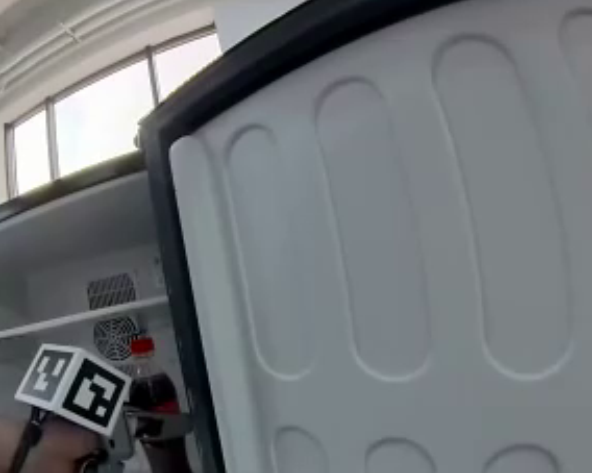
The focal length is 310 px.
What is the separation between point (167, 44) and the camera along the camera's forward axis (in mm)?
3661

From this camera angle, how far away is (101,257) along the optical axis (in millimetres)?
449

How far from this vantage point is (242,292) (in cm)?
18.1

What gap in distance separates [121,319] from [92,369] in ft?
0.759

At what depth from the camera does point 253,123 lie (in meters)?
0.184

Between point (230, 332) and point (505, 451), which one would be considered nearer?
point (505, 451)

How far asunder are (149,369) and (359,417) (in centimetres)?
29.0

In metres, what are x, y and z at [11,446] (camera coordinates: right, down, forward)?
(-0.240, 0.166, 0.155)

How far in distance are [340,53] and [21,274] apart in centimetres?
55.5

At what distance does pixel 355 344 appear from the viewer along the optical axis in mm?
151

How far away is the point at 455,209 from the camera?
13.5 cm

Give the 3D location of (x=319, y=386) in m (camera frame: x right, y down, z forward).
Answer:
(0.015, 0.078, 0.156)

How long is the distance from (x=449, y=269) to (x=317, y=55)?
12.1cm

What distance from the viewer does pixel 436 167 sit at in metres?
0.139

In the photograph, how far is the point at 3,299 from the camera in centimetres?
36.7

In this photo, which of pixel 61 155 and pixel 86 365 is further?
pixel 61 155

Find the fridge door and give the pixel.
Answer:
(530,226)
